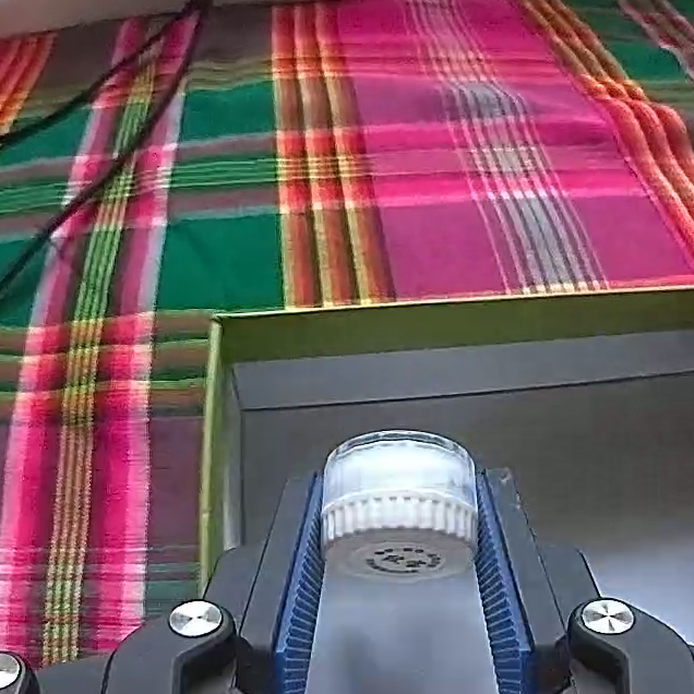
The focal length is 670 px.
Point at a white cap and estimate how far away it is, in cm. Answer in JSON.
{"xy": [399, 494], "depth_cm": 10.4}
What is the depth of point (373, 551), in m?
0.108
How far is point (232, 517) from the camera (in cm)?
13.1
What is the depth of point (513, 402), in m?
0.163
